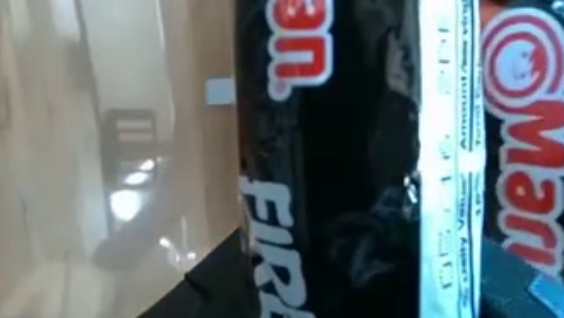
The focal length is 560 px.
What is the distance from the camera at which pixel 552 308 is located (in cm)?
6.6

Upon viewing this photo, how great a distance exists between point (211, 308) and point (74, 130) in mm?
151

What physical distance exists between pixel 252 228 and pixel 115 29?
156mm

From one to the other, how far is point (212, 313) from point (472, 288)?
30 millimetres

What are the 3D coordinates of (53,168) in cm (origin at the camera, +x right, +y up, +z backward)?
(-8.2, -0.3, -20.2)

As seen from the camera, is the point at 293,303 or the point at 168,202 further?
the point at 168,202

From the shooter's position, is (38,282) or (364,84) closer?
(364,84)

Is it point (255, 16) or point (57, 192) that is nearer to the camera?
point (255, 16)

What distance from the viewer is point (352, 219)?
2.25 inches

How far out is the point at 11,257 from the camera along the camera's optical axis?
8.06 inches

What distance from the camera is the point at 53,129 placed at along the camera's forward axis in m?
0.20

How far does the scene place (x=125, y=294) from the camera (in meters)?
0.21

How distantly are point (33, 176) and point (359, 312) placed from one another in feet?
0.57

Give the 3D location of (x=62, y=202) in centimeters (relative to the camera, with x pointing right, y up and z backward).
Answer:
(-8.0, -1.6, -20.4)

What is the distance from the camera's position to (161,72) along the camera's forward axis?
0.20 m

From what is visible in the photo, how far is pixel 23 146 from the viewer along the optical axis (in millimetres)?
199

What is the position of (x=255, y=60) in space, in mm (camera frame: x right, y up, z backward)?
(-3, 10, -58)

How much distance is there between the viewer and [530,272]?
0.250 ft

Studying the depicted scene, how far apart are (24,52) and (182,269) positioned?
0.317 feet

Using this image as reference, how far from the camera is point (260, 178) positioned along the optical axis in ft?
0.20

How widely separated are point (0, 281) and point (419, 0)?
0.655 feet
